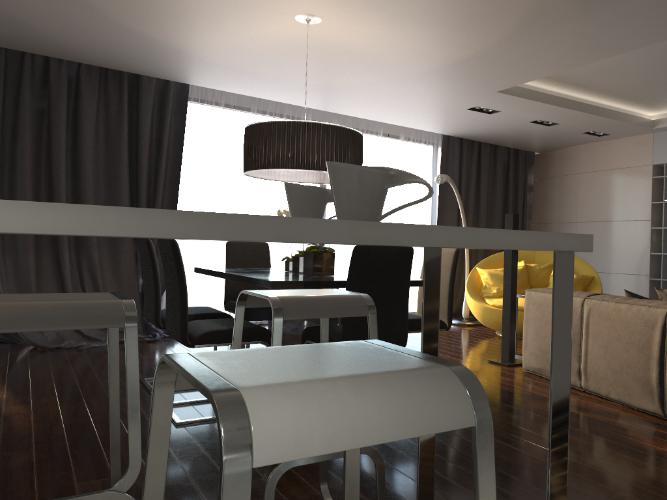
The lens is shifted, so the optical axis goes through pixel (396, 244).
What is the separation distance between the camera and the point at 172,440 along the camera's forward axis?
108 inches

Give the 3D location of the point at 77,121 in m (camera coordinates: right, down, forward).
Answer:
(-2.93, -1.13, 5.27)

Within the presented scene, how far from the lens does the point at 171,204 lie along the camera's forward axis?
5867 millimetres

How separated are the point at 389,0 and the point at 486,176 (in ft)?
16.5

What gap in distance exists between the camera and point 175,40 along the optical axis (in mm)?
4428

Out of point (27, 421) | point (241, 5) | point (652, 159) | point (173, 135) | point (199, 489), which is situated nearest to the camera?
point (199, 489)

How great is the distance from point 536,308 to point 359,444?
391 cm

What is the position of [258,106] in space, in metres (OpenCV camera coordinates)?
(-1.60, -1.59, 6.62)

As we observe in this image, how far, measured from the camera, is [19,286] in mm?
4919

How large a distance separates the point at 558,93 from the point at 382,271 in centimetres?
414

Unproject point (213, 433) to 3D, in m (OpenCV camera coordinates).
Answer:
(-0.91, 0.94, 2.86)

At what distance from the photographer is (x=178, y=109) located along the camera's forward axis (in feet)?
19.3

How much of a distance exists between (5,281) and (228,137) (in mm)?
2580

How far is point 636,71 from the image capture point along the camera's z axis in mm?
5408

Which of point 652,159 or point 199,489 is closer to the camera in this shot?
point 199,489

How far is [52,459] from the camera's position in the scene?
2.45 metres

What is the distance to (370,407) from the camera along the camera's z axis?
651 mm

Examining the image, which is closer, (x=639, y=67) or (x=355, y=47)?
(x=355, y=47)

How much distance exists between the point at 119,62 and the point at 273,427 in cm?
530

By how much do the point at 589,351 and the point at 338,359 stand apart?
132 inches

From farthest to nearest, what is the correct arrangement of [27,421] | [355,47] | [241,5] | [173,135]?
[173,135] > [355,47] > [241,5] > [27,421]

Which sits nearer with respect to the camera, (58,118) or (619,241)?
(58,118)

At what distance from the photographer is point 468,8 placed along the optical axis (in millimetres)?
3674
